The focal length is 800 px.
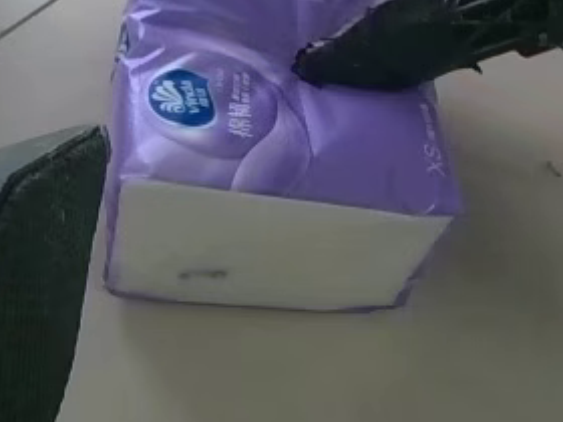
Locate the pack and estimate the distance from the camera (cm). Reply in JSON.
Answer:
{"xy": [268, 115], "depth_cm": 22.1}

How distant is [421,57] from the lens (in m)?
0.240

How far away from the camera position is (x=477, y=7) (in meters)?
0.234

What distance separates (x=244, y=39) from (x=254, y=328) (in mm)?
89

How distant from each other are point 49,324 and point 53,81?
0.240 meters

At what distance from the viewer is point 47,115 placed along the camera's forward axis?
0.292m

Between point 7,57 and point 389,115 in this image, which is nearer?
point 389,115

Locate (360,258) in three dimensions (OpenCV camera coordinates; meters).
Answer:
(0.023, 0.013, 0.233)

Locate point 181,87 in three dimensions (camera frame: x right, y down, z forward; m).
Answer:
(-0.027, -0.034, 0.218)

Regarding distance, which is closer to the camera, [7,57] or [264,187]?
[264,187]

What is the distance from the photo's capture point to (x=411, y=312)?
26.5cm

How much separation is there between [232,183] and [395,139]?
0.179 feet

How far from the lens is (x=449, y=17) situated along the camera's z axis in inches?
9.27

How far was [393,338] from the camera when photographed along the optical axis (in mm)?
258

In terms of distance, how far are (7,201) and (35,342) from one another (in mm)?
14

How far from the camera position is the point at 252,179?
0.206m

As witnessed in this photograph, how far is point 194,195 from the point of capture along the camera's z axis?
0.204m
